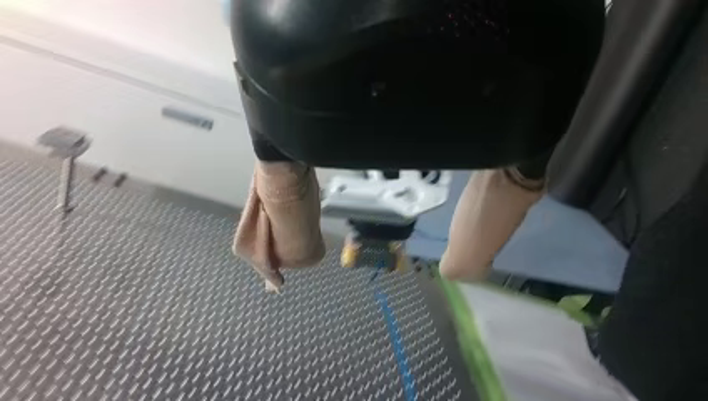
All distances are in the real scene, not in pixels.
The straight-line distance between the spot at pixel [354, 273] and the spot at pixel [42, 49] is 894 mm.
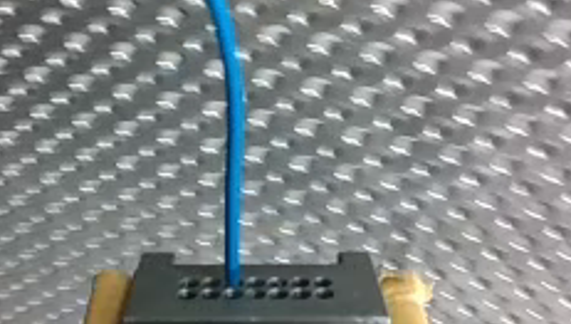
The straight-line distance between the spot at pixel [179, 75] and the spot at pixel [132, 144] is 47 mm.
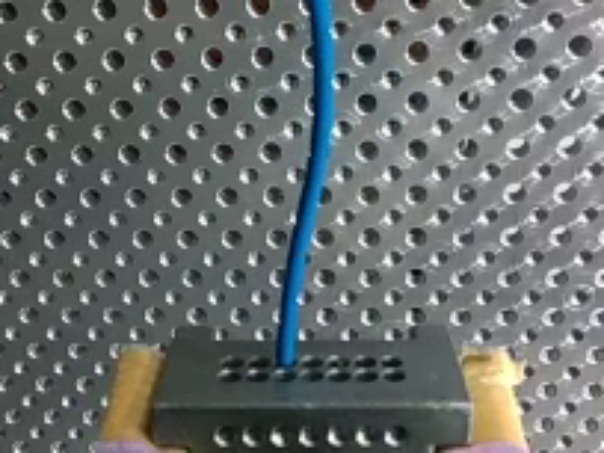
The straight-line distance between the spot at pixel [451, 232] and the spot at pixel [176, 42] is 137 mm.
